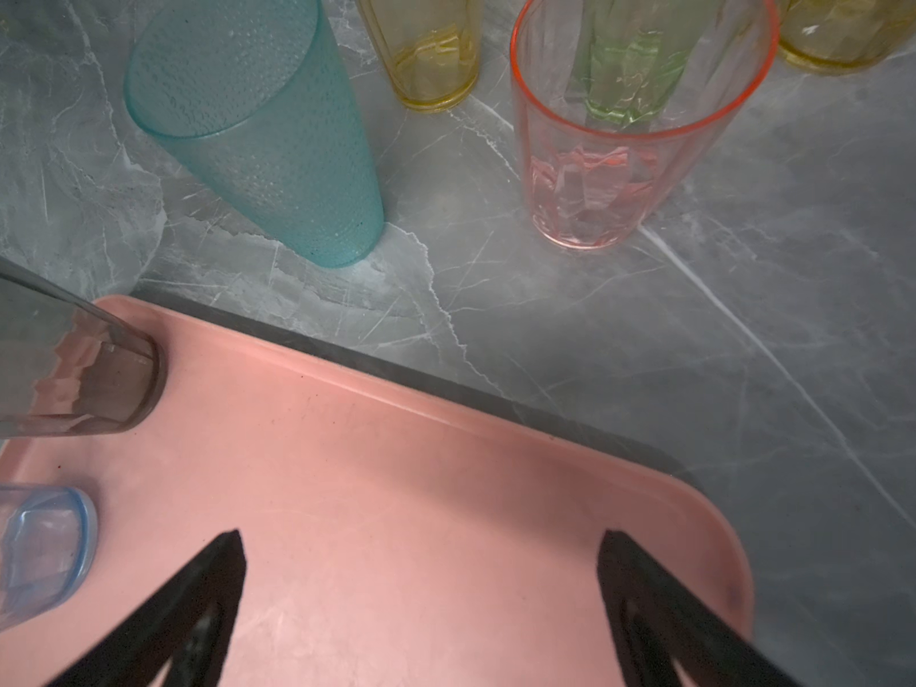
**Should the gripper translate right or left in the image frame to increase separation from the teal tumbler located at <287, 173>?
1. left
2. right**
2. right

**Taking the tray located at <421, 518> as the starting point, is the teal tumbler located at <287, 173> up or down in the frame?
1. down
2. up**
2. up

